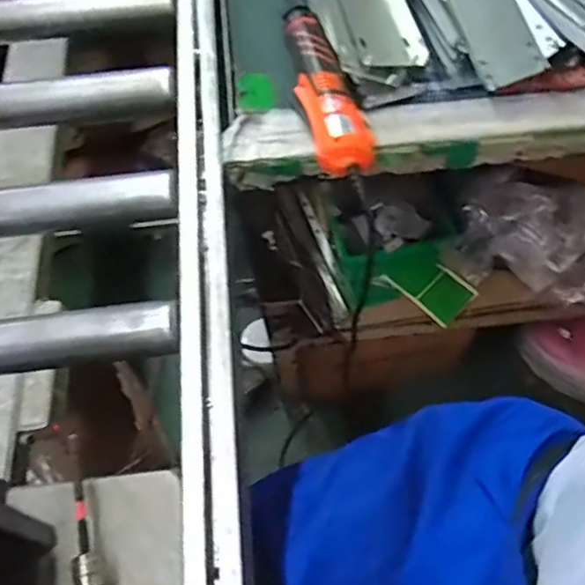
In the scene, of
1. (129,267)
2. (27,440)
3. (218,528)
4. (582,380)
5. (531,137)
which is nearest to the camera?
(218,528)

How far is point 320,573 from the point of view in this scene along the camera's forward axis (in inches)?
18.60

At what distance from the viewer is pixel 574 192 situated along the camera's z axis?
0.877m

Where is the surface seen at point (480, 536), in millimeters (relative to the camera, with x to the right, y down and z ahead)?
(132, 171, 409)

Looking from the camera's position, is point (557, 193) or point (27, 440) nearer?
point (27, 440)

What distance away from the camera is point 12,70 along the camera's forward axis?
0.978 metres

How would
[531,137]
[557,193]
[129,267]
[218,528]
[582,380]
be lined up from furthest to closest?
[129,267]
[582,380]
[557,193]
[531,137]
[218,528]

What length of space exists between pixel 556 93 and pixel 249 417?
2.761 ft

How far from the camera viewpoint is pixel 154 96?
673mm

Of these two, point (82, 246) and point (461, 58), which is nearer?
point (461, 58)

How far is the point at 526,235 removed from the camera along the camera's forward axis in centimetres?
81.6

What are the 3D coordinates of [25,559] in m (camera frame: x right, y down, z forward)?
(-0.177, 0.178, 0.404)

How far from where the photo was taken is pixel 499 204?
85.7cm

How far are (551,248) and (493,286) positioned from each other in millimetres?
109

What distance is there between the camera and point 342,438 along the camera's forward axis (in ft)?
3.943

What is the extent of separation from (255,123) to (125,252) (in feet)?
2.256

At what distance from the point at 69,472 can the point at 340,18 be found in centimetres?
94.9

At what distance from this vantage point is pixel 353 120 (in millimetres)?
522

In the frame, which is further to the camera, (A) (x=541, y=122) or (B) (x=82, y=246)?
(B) (x=82, y=246)

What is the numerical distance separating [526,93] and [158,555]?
1.701ft

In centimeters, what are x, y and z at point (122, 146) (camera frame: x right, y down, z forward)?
(-38.3, -33.1, 136.9)

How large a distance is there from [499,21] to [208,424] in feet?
1.541

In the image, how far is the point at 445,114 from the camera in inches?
22.34
